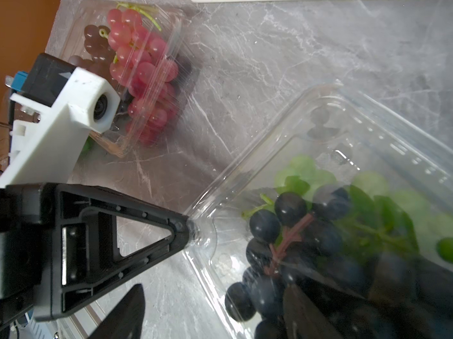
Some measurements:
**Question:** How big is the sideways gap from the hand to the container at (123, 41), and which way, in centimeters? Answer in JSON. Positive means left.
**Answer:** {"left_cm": 8.9}

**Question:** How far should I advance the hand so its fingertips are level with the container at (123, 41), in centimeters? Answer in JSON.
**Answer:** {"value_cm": 17.5}

